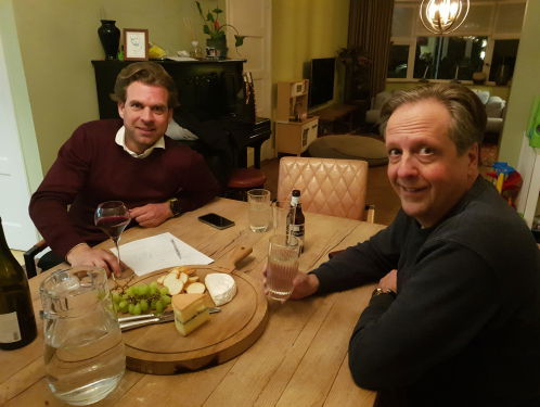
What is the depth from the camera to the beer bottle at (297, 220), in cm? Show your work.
Edges: (293, 189), (300, 252)
True size across the line of sight ≈ 20.3 cm
Size in pixels = √((300 − 293)² + (252 − 189)²) = 63 px
Focal length ≈ 410 px
Distance = focal length × true size / size in pixels = 410 × 20.3 / 63 = 132.1 cm
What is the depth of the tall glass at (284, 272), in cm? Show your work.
Edges: (286, 234), (278, 301)
True size across the line of sight ≈ 17.5 cm
Size in pixels = √((286 − 278)² + (301 − 234)²) = 67 px
Distance = focal length × true size / size in pixels = 410 × 17.5 / 67 = 107.1 cm
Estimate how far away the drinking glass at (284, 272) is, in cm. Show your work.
Edges: (286, 234), (278, 301)
True size across the line of sight ≈ 17.4 cm
Size in pixels = √((286 − 278)² + (301 − 234)²) = 67 px
Distance = focal length × true size / size in pixels = 410 × 17.4 / 67 = 106.5 cm
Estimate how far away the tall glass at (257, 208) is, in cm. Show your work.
Edges: (258, 188), (261, 232)
True size across the line of sight ≈ 15.9 cm
Size in pixels = √((261 − 258)² + (232 − 188)²) = 44 px
Distance = focal length × true size / size in pixels = 410 × 15.9 / 44 = 148.2 cm
